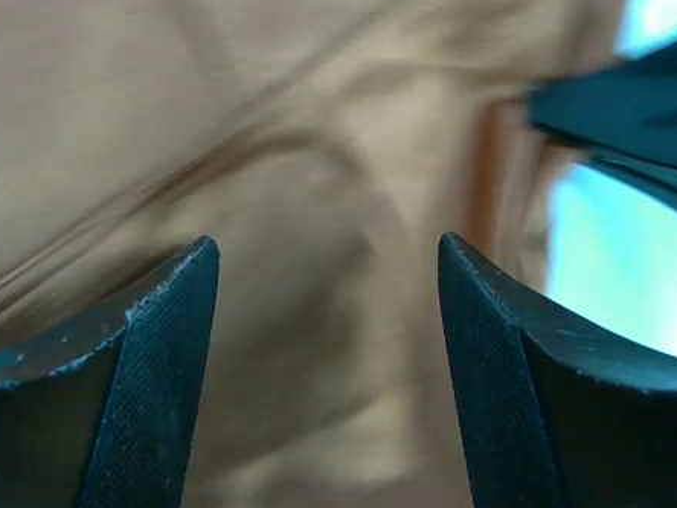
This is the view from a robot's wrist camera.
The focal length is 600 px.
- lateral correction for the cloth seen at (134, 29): left
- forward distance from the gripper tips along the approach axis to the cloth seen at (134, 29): 50 mm
